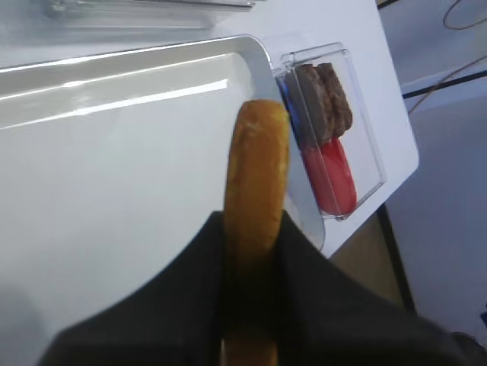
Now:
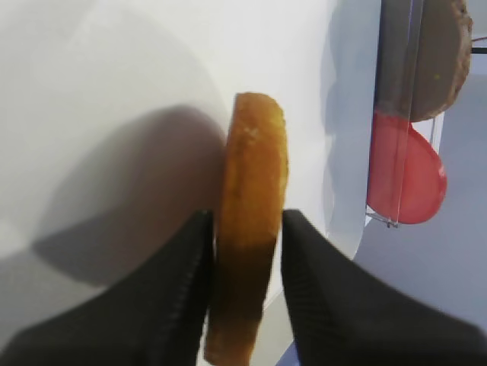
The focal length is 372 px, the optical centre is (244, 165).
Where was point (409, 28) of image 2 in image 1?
[296, 93]
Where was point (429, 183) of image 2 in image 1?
[343, 180]
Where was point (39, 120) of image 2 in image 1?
[91, 173]
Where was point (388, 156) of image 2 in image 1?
[318, 172]
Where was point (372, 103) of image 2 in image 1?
[294, 141]
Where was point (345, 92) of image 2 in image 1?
hidden
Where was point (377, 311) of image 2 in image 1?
on the gripper
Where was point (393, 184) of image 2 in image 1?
[327, 189]
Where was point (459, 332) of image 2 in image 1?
on the gripper
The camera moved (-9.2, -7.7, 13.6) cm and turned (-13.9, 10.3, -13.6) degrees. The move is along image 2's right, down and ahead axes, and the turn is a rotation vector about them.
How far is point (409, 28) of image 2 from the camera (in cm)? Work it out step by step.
In image 1: (296, 93)
Lens distortion: small
Without the rotation = (296, 93) rotated by (13.9, -10.3, 13.6) degrees = (258, 3)
Shift in x = 258 - 409 = -151 px
Pixels from centre = 258 - 244 = 14 px
Depth = (focal length * move right - pixels from centre * move ahead) / shift = (372 * (-9.2) - 14 * 13.6) / (-151) = (-3422.4 - 190.4) / (-151) = -3612.8 / (-151) = 23.9 cm
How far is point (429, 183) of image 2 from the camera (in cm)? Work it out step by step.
In image 1: (343, 180)
Lens distortion: small
Without the rotation = (343, 180) rotated by (13.9, -10.3, 13.6) degrees = (280, 105)
Shift in x = 280 - 429 = -149 px
Pixels from centre = 280 - 244 = 36 px
Depth = (focal length * move right - pixels from centre * move ahead) / shift = (372 * (-9.2) - 36 * 13.6) / (-149) = (-3422.4 - 489.6) / (-149) = -3912 / (-149) = 26.3 cm
